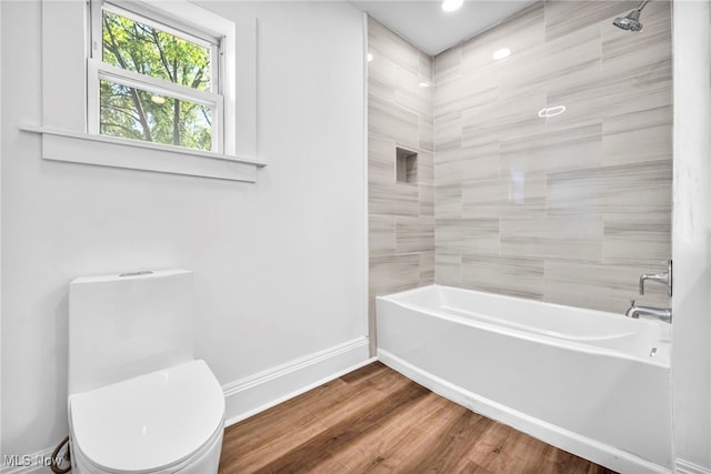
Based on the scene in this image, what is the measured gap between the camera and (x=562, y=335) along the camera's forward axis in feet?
6.58

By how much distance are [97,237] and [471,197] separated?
8.03 feet

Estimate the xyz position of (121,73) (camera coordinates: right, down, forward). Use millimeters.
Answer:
(-1075, -750, 1389)

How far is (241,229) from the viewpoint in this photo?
5.41 feet

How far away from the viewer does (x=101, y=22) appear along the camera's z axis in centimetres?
138

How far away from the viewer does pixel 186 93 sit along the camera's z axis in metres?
1.57

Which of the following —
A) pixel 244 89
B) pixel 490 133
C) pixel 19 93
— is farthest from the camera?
pixel 490 133

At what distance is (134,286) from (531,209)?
2.43 meters

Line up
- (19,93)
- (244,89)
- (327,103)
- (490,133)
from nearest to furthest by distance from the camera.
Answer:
(19,93) → (244,89) → (327,103) → (490,133)

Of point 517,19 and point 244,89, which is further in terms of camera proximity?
point 517,19

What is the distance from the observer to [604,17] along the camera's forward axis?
73.9 inches

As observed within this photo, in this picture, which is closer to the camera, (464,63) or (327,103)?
(327,103)

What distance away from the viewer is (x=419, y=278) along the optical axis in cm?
268

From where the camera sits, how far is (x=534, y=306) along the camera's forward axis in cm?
216

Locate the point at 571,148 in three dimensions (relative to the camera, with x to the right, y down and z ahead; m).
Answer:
(1.44, -0.59, 2.02)

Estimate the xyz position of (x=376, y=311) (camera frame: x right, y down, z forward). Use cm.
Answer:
(16, 58, 236)

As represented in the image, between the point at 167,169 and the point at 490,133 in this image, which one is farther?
the point at 490,133

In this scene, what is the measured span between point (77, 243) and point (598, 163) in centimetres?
279

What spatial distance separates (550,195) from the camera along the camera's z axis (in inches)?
83.3

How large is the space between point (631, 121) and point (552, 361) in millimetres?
1494

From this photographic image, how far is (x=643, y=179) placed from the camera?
5.73 feet

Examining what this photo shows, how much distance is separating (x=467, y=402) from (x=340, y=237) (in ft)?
4.16

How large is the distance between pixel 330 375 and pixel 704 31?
2406 mm
